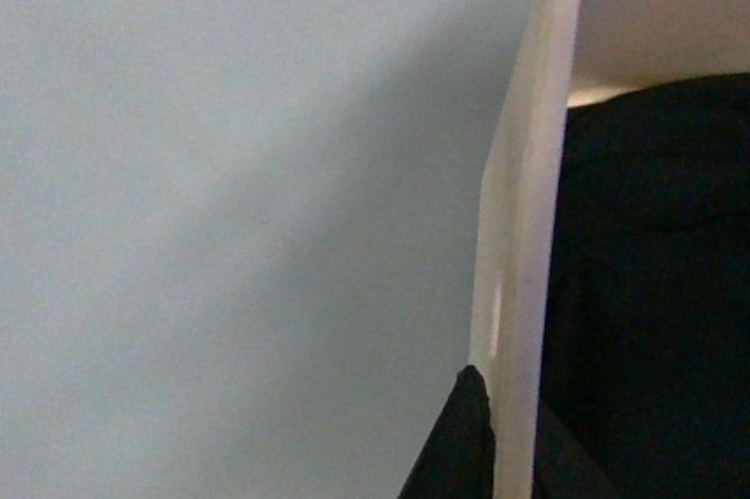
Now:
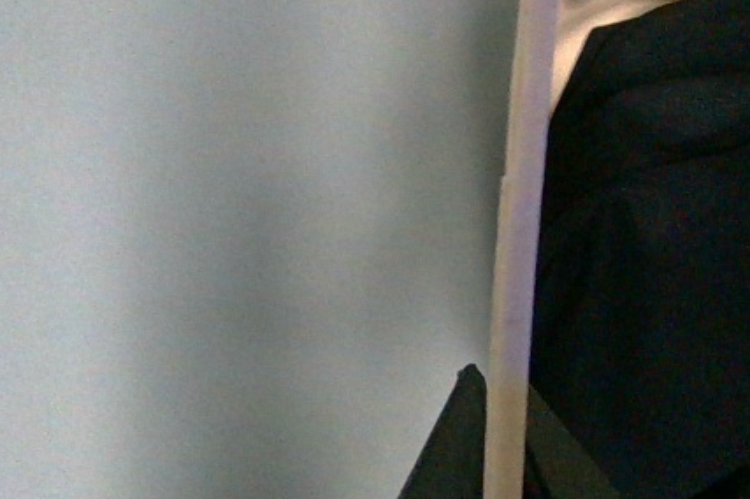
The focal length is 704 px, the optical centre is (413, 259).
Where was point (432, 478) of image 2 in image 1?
on the gripper
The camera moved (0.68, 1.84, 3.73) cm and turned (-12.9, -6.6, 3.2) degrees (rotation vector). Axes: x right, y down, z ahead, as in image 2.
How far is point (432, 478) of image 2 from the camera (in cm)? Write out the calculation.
In image 1: it moves with the camera, so can't triangulate
Estimated depth: about 7.3 cm
